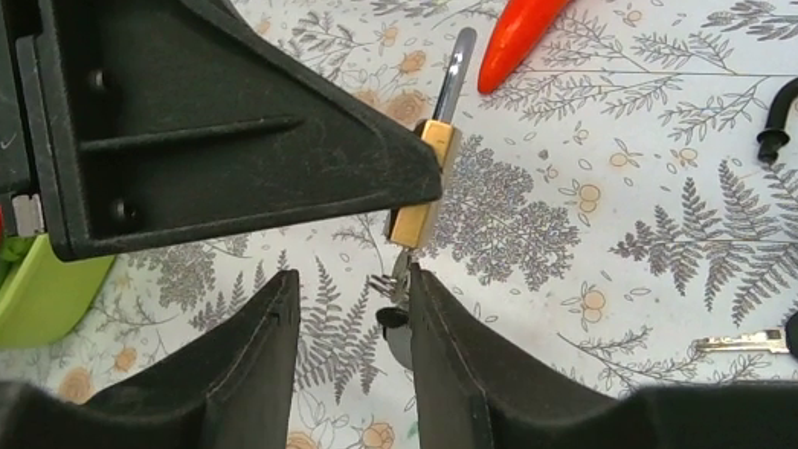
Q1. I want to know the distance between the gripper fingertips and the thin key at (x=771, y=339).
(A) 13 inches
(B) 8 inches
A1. B

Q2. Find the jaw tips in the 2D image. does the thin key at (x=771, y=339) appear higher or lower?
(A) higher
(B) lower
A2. B

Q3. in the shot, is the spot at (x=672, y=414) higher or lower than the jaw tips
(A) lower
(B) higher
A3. A

